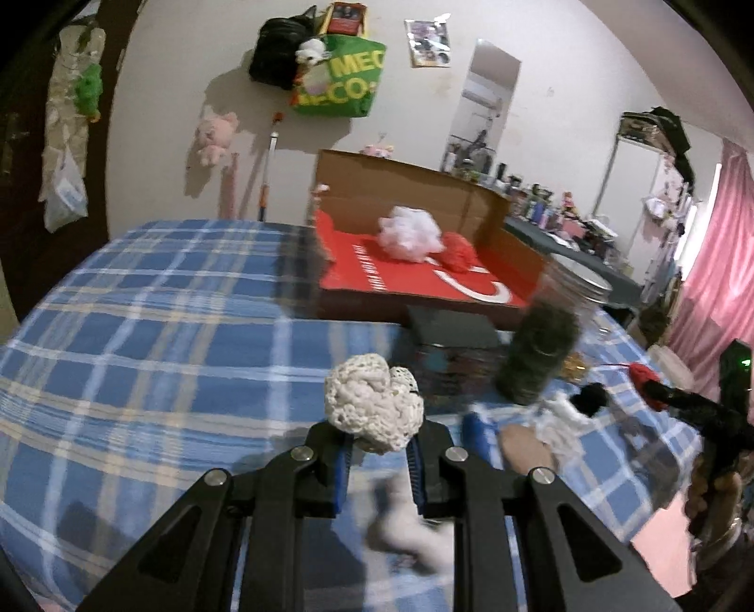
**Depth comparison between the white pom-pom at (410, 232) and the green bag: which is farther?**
The green bag

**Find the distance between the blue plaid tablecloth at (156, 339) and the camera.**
7.3 inches

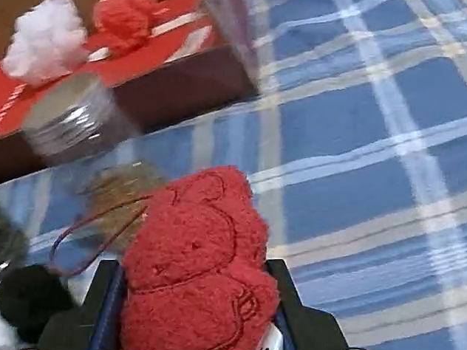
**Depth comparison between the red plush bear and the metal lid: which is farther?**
The metal lid

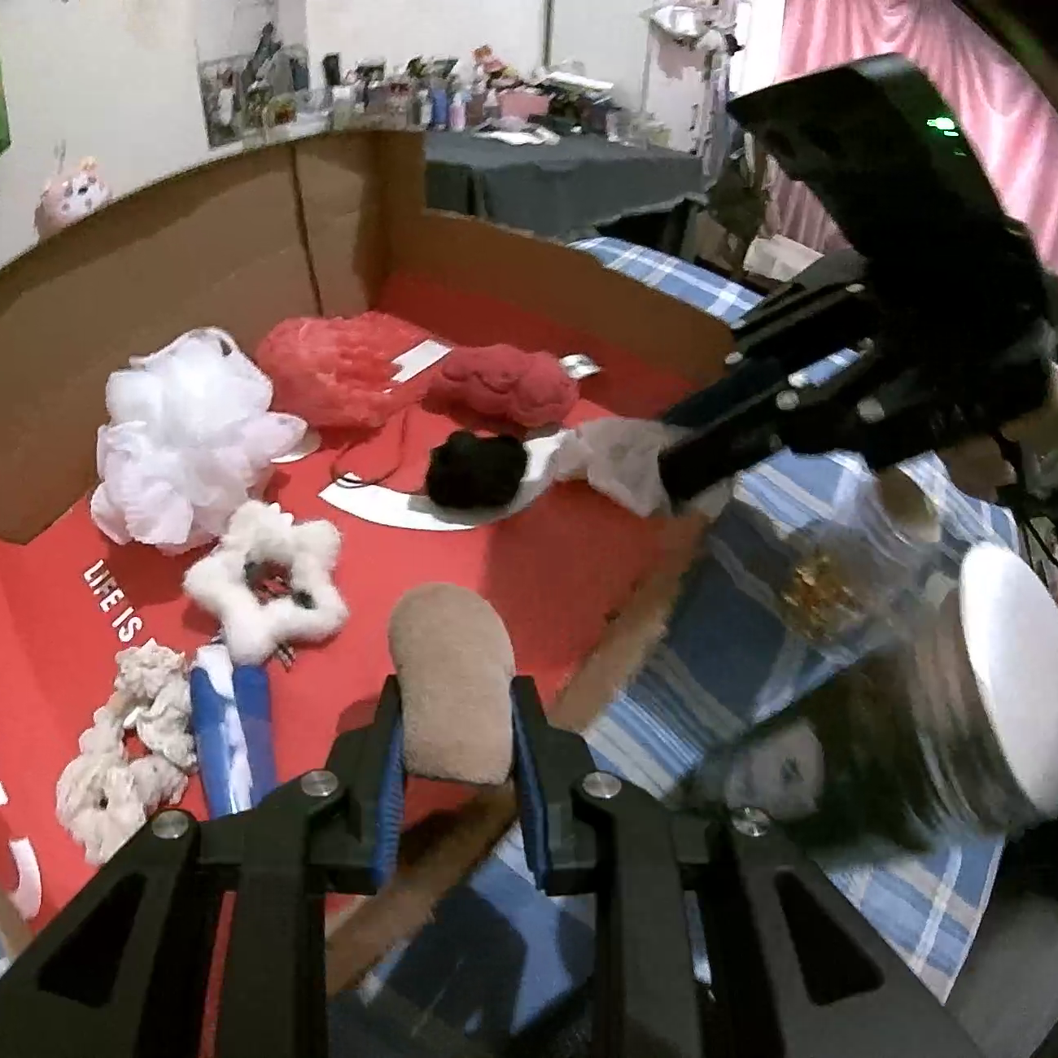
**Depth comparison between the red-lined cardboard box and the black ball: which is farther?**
The red-lined cardboard box

